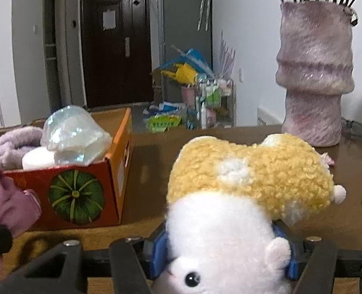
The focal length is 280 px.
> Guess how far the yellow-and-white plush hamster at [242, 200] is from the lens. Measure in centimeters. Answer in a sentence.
From where the picture was taken, the yellow-and-white plush hamster at [242, 200] is about 12.2 cm away.
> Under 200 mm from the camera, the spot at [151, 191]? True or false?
False
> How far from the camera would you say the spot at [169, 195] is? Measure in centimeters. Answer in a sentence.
The spot at [169, 195] is at a depth of 14.2 cm.
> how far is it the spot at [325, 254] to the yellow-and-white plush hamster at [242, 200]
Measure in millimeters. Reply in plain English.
Straight-line distance, the spot at [325, 254] to the yellow-and-white plush hamster at [242, 200]: 49 mm.
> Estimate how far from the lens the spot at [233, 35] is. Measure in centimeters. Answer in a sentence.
The depth of the spot at [233, 35] is 190.2 cm.
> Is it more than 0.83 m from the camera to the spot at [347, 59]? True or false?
False
